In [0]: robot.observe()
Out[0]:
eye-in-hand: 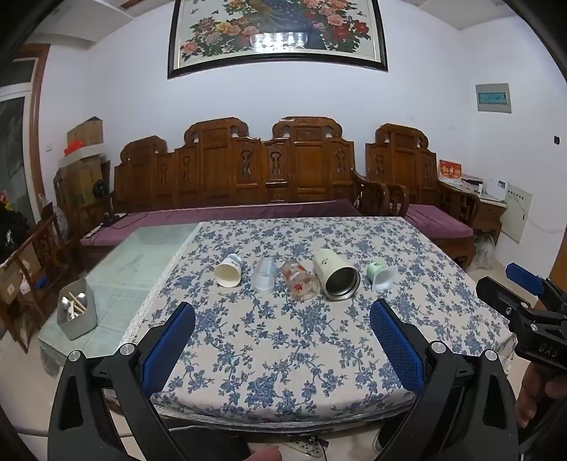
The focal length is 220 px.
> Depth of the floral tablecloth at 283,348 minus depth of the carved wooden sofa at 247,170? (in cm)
-116.7
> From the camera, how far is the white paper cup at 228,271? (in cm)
53.9
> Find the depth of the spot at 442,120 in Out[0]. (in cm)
136.1
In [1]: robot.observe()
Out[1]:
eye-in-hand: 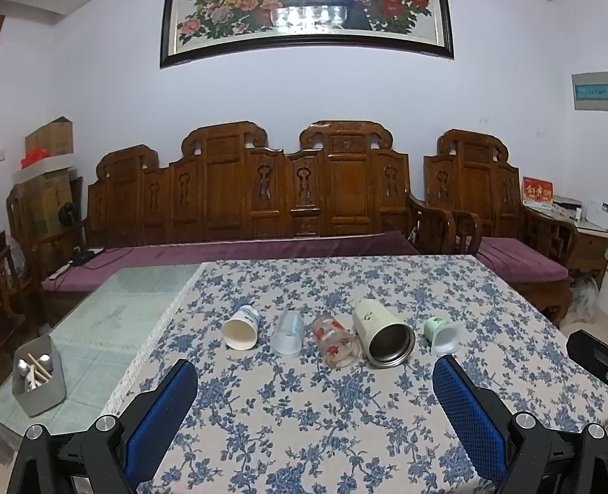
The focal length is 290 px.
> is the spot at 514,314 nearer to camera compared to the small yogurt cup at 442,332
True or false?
false
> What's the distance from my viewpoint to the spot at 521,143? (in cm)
149.1
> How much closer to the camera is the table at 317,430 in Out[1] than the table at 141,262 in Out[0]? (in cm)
30.4
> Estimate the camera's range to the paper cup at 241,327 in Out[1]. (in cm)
53.9
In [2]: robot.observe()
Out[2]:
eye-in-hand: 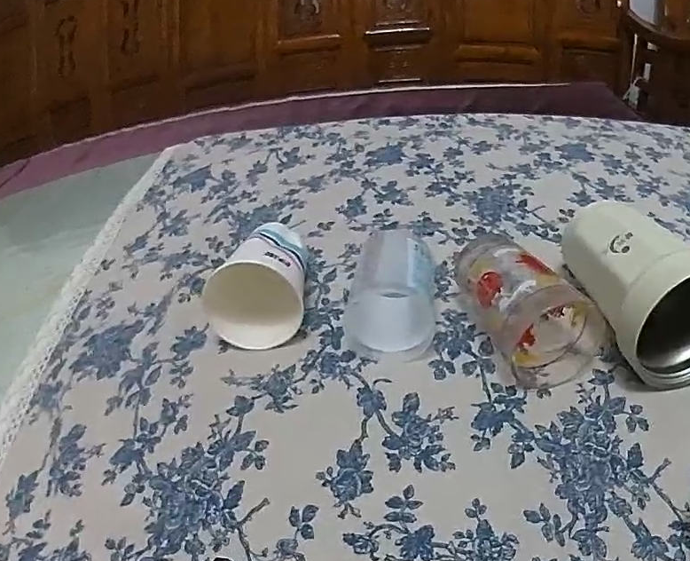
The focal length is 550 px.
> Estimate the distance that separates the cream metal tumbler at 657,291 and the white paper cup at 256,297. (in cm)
25.3
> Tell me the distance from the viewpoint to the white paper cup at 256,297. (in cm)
36.8
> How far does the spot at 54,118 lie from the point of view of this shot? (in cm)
143.4
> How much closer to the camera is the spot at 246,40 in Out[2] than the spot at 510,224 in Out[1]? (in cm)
20.4
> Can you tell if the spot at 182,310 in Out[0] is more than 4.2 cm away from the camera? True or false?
true
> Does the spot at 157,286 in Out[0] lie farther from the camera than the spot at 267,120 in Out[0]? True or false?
false
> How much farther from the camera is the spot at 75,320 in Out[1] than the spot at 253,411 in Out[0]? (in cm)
37.9
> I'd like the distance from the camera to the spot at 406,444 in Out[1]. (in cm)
32.0
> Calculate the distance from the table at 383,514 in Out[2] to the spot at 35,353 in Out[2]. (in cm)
34.6
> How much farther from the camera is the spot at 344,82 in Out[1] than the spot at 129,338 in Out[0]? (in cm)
113.6
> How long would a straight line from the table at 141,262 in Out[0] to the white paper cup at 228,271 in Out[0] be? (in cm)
39.3
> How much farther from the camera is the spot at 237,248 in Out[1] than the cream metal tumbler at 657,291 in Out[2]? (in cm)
121.1
